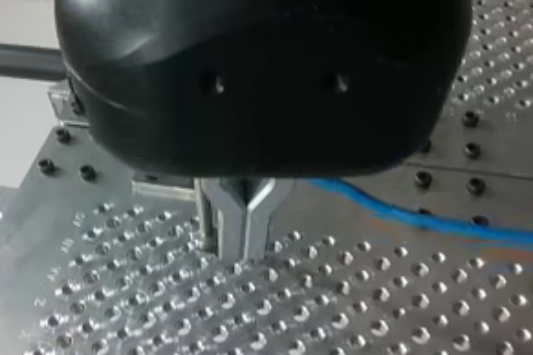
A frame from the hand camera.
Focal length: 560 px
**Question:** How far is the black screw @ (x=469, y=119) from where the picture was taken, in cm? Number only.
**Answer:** 37.1

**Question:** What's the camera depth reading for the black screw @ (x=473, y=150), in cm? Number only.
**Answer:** 35.4

